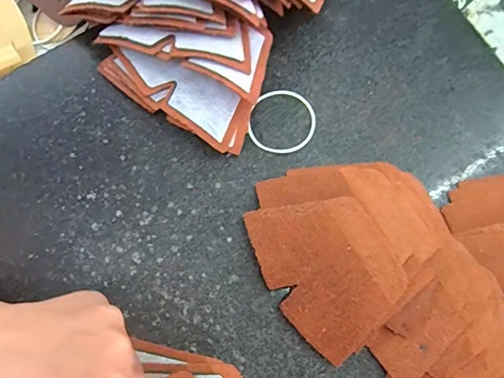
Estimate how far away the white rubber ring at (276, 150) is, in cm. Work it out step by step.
Edges: (248, 123), (316, 123)
Actual span ≈ 4.9 cm
Span in the image = 316 - 248 = 68 px
Focal length ≈ 410 px
Depth = focal length * actual span / span in the image = 410 * 4.9 / 68 = 29.5 cm
